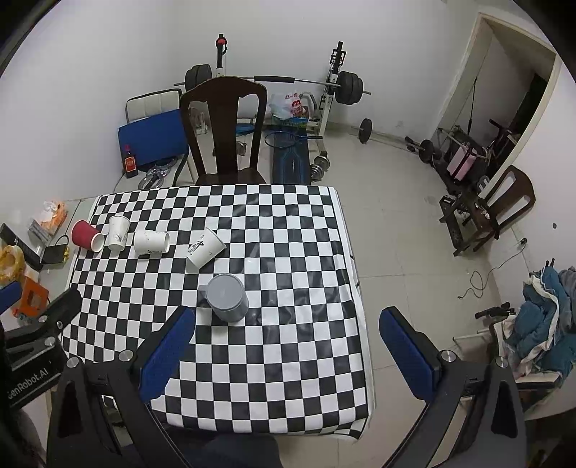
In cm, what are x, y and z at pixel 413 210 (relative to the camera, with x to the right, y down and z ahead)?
(115.9, -30.9, 179.7)

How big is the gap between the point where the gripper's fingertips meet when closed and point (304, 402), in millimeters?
398

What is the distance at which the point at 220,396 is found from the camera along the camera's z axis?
37.5 cm

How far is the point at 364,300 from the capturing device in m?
1.315

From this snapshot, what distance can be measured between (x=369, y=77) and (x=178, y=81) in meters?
1.949

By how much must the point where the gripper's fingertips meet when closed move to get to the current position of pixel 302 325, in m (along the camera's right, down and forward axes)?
(0.033, 0.147, 0.352)

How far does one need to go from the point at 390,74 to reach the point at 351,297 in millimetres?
2426

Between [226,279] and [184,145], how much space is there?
109.4 centimetres

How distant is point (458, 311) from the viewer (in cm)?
129.4

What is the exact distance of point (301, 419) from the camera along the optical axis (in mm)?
363

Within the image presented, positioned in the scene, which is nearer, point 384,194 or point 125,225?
point 125,225

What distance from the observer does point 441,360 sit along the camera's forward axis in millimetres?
63

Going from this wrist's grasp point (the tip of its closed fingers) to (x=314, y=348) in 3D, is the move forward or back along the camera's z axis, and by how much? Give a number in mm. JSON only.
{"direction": "forward", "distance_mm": 326}

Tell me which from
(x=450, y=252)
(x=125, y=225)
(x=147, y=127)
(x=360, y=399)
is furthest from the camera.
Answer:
(x=450, y=252)

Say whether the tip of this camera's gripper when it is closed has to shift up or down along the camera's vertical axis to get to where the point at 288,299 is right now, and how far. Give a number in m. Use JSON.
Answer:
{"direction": "down", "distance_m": 0.092}

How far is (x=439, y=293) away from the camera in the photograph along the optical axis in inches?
53.74

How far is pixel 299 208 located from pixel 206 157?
159.2cm

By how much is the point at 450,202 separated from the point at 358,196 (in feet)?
3.746

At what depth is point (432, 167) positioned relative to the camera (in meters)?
2.300

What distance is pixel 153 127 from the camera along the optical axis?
996 millimetres

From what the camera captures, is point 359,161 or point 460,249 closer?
point 460,249

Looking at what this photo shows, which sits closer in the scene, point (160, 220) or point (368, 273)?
point (160, 220)

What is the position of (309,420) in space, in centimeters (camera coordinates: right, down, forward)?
(4.7, 37.6, 36.4)

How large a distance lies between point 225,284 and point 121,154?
1.267m

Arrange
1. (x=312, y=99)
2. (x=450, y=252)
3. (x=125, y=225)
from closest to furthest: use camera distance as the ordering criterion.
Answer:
(x=125, y=225), (x=450, y=252), (x=312, y=99)

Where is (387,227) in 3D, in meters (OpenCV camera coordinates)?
(0.798, -0.136, 1.646)

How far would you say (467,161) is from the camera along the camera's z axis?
1734 millimetres
